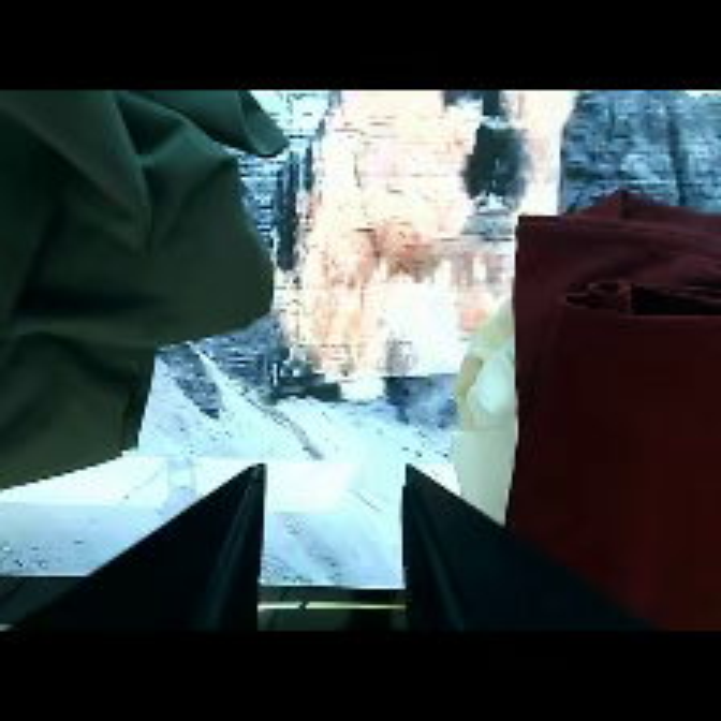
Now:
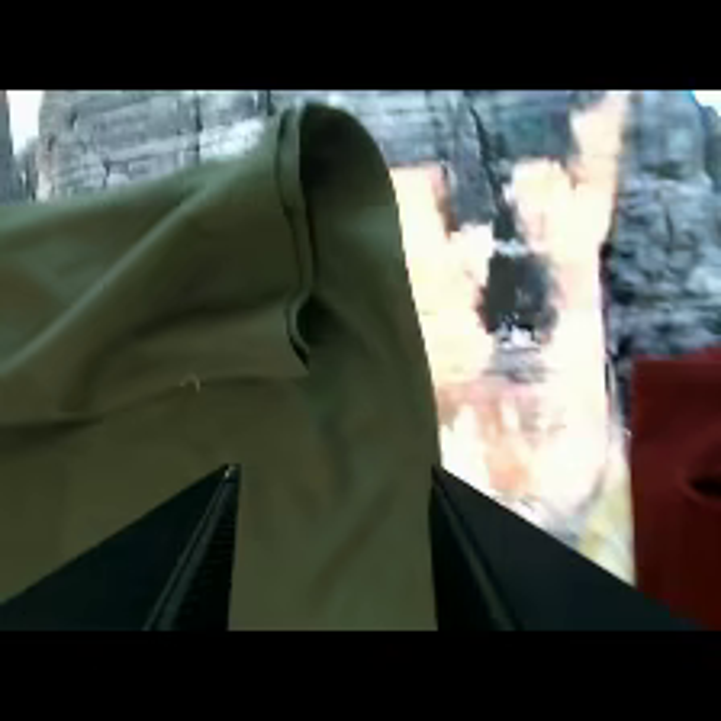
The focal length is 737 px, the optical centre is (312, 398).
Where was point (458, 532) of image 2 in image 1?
on the gripper
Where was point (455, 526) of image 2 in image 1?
on the gripper
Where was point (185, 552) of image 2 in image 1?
on the gripper
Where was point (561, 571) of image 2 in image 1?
on the gripper
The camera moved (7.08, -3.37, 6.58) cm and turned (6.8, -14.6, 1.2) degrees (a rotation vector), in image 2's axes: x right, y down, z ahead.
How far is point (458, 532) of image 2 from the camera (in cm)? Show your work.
Match in image 1: it moves with the camera, so can't triangulate
Depth ~ 14.0 cm
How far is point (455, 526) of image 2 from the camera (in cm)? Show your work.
Match in image 1: it moves with the camera, so can't triangulate
Depth ~ 14.2 cm
